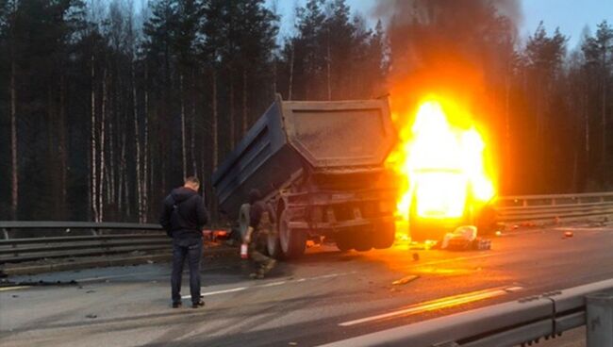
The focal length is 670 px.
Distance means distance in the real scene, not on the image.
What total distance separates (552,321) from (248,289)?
6.39 meters

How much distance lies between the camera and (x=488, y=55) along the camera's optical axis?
774 inches

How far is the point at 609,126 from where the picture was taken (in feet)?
187

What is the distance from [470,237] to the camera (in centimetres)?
1435

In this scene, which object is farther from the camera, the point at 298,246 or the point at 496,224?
the point at 496,224

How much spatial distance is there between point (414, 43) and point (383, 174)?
658cm

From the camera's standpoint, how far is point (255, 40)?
113 ft

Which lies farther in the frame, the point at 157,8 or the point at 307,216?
the point at 157,8

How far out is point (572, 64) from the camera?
63844mm

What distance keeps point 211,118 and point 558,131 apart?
32168mm

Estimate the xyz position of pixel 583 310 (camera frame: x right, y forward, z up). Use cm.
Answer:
(161, 387, -80)

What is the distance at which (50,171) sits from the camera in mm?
33188

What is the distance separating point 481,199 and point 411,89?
11.4ft

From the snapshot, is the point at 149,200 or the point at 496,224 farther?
the point at 149,200

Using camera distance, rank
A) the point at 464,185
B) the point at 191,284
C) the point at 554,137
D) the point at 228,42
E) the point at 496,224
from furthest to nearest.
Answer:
1. the point at 554,137
2. the point at 228,42
3. the point at 496,224
4. the point at 464,185
5. the point at 191,284

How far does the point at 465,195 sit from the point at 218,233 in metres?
6.09

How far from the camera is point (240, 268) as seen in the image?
12.5 metres

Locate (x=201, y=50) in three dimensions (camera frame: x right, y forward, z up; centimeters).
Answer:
(-555, 3516, 649)

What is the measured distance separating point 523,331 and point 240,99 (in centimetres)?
3399

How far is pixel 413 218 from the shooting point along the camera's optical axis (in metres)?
15.9

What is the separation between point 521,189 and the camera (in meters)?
49.3

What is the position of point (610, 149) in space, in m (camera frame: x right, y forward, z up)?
(25.45, 55.75, 2.01)

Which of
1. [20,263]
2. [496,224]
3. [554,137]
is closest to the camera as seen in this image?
[20,263]
